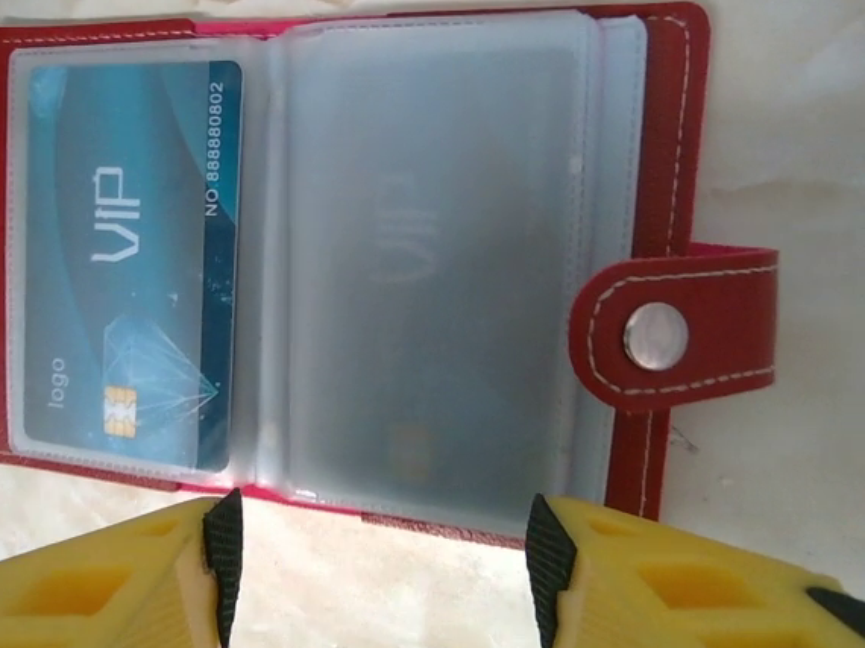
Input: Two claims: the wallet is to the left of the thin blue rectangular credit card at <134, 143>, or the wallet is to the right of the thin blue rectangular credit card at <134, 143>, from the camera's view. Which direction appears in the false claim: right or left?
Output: Left
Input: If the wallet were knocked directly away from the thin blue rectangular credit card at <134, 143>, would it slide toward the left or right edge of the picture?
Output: Right
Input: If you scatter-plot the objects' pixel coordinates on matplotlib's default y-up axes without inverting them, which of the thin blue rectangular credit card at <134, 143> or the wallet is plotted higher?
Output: The wallet
